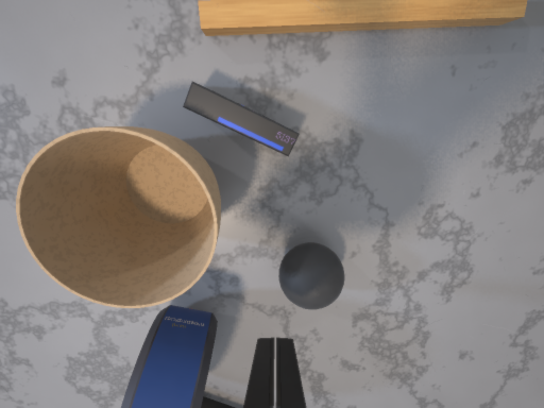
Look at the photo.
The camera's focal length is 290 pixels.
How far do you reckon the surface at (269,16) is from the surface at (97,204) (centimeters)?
12.9 cm.
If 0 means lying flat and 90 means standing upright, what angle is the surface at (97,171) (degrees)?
76°.
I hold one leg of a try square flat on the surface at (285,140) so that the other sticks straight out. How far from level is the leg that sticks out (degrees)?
90°.
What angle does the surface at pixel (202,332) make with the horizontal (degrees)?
88°.
